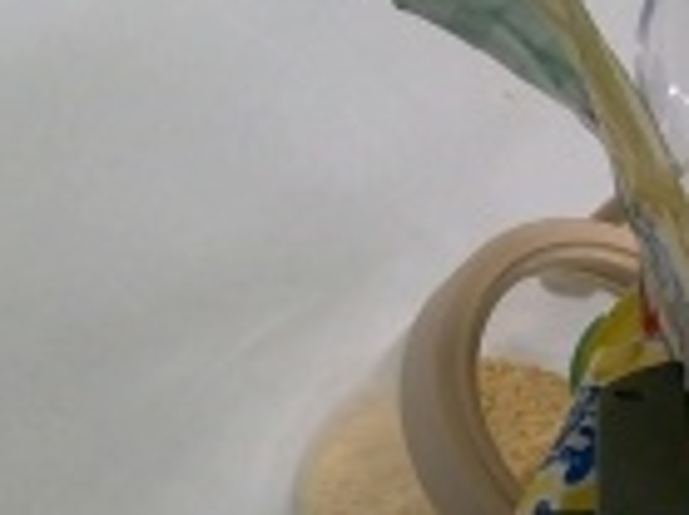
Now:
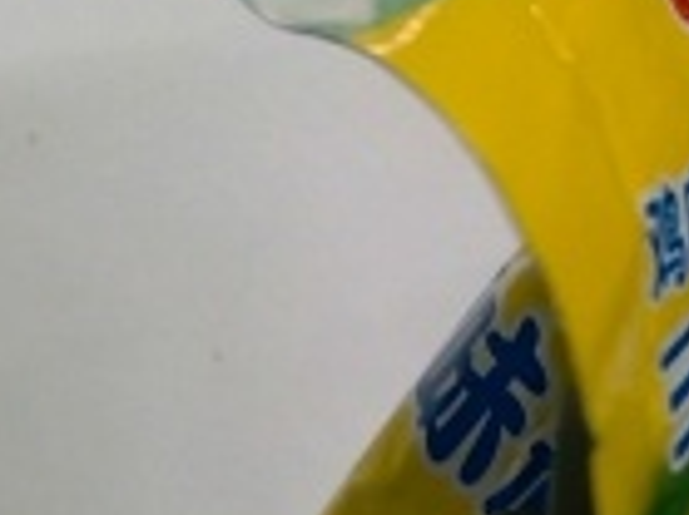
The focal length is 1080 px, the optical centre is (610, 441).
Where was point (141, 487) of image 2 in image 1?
out of view
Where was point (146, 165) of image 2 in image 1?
out of view
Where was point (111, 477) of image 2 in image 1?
out of view
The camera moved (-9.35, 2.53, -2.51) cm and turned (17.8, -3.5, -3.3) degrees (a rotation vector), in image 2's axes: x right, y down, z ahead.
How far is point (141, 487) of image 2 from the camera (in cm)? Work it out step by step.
Match in image 1: out of view, so can't triangulate
Depth by eye: about 22.8 cm
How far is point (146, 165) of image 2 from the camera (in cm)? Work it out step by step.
Match in image 1: out of view, so can't triangulate
Depth by eye: about 27.1 cm
